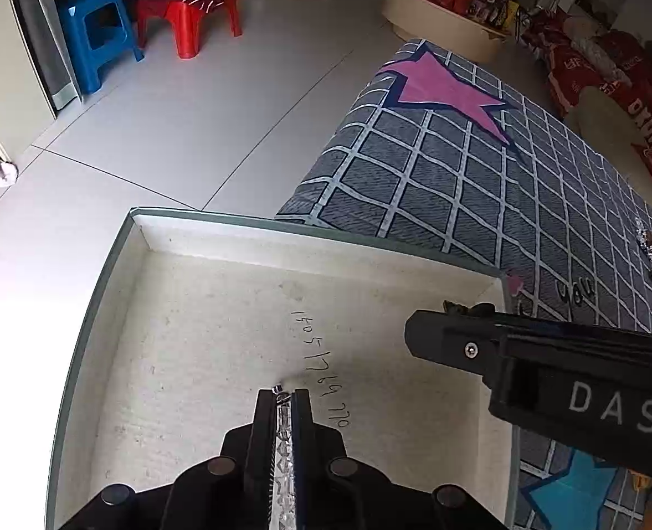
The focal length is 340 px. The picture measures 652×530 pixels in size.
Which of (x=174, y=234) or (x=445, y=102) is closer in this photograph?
(x=174, y=234)

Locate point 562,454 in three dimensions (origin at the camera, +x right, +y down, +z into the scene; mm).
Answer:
(170, 120, 167)

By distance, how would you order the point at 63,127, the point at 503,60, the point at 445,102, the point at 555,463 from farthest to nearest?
the point at 503,60, the point at 63,127, the point at 445,102, the point at 555,463

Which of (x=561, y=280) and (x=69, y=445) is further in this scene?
(x=561, y=280)

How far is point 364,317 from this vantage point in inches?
7.04

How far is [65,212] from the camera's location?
0.776 m

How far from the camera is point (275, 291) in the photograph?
17.7 cm

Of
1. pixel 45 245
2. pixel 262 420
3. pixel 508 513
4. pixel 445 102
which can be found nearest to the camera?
pixel 262 420

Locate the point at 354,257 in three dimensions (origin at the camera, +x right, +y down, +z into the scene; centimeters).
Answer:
(1.5, -0.4, 17.8)

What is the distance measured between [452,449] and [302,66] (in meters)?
1.515

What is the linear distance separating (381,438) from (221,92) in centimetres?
128.8

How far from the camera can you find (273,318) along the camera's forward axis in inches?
6.67

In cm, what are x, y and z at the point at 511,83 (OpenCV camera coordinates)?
(125.9, -124.0, 180.9)

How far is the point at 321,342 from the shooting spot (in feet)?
0.549

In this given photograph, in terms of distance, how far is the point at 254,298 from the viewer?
17.3cm

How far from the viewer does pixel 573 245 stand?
26.6cm

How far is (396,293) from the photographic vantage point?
18.9cm

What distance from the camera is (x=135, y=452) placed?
12.2 centimetres

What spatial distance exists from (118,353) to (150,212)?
0.239 ft

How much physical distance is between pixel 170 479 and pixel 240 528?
9.2 centimetres

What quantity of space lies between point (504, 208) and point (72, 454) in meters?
0.331

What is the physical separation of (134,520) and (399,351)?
147 mm

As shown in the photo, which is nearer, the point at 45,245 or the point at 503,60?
the point at 45,245
